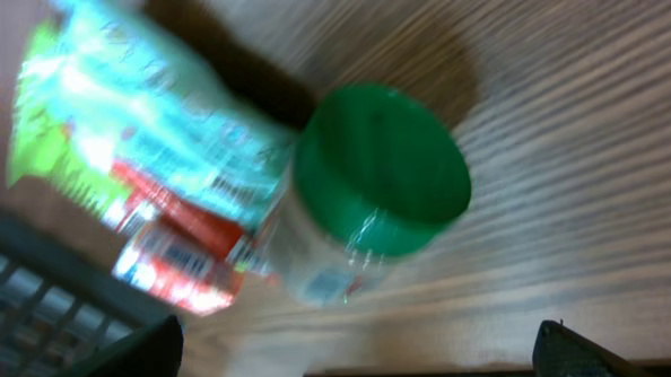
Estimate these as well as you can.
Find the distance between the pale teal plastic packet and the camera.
15.7 cm
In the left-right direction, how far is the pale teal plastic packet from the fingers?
Left: 9.3 cm
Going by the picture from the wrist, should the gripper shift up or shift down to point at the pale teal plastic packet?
Up
